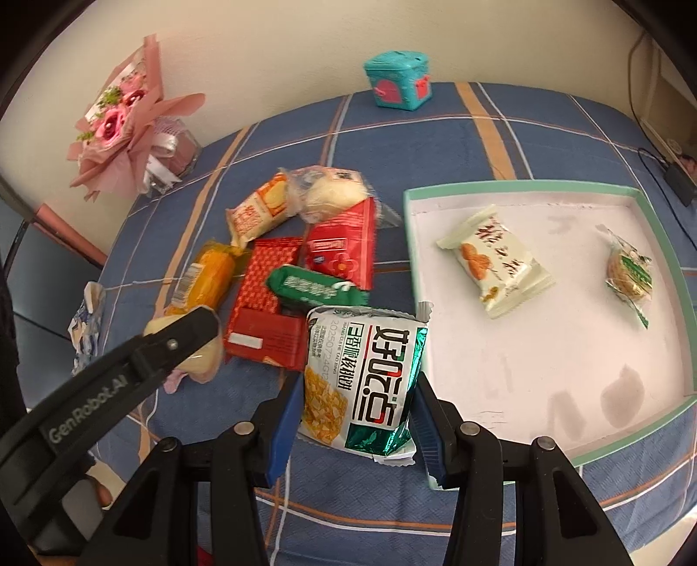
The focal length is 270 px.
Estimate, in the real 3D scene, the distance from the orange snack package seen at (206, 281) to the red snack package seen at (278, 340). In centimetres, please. 10.4
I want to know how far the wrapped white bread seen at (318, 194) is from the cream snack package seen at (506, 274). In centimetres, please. 16.0
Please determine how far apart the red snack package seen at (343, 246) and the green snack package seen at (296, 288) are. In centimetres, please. 4.5
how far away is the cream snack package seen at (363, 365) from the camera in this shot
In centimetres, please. 10.6
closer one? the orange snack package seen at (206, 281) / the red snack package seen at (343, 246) red snack package
